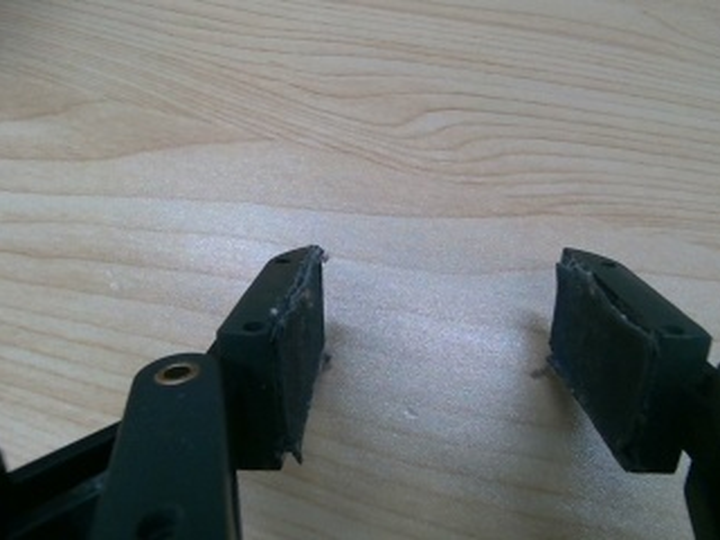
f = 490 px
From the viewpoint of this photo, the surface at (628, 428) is 68 mm away.
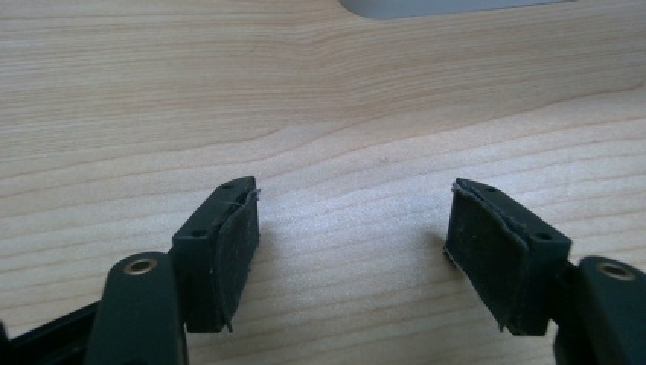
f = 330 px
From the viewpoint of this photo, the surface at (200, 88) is 139 mm away.
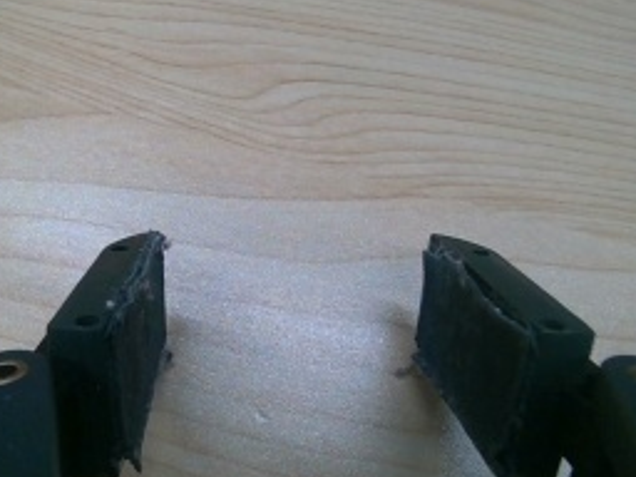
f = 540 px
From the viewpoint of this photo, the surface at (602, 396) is 65 mm away.
